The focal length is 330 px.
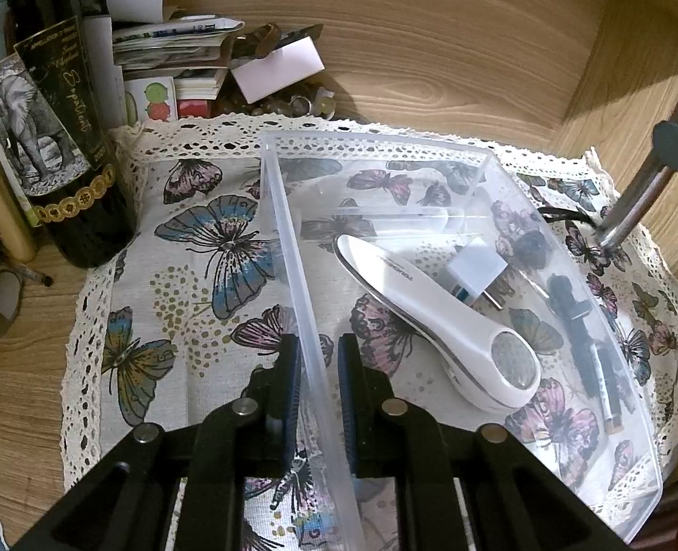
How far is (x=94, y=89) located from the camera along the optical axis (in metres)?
0.136

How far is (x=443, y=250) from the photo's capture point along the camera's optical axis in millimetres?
237

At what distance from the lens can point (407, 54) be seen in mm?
297

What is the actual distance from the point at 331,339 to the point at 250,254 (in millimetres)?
77

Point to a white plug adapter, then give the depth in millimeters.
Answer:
(476, 272), 188 millimeters

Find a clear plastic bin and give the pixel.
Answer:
(479, 153)

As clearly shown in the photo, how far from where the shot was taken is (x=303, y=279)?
11.2 centimetres

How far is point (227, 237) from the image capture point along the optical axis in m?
0.207

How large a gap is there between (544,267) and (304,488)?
186 millimetres

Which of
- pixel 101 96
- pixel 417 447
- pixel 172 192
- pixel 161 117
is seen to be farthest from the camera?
pixel 172 192

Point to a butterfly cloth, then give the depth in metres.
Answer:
(193, 259), 0.192 metres

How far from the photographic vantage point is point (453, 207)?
242 millimetres

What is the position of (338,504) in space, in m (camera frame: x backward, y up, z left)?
(-0.076, -0.065, -0.001)

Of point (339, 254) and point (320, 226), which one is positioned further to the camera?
point (320, 226)

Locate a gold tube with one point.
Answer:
(1, 206)

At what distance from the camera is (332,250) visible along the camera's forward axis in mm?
217

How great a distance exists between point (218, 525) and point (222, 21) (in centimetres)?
25.4

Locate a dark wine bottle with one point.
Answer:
(40, 106)

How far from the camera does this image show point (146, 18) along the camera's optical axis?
14.0 cm

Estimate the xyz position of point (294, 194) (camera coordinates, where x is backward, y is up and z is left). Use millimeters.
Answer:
(-195, 50, 27)

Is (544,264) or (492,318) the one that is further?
(492,318)

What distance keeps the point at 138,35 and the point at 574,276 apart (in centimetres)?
31.7
